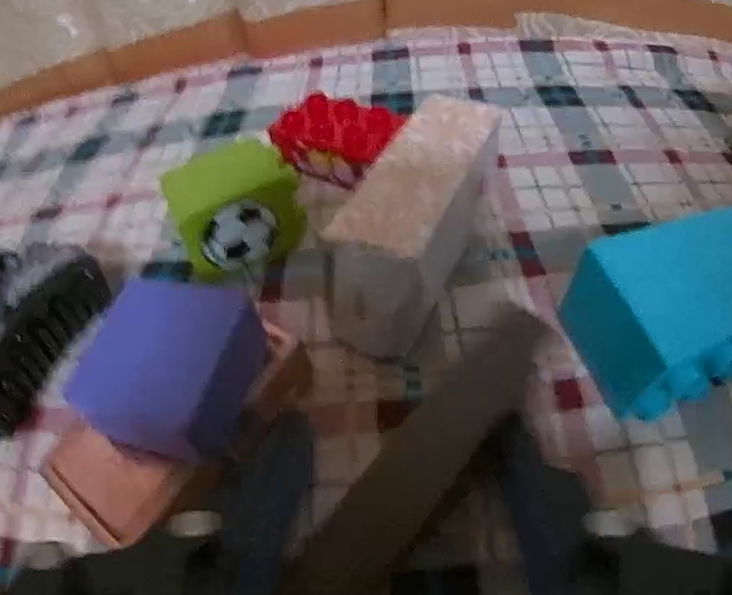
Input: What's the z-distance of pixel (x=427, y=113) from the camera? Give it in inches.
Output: 6
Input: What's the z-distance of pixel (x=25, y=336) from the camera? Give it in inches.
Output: 5
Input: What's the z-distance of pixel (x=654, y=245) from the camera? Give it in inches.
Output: 5
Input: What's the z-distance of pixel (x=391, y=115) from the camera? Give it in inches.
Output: 8
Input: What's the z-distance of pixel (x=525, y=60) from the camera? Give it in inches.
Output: 10
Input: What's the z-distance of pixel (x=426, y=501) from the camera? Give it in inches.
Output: 4
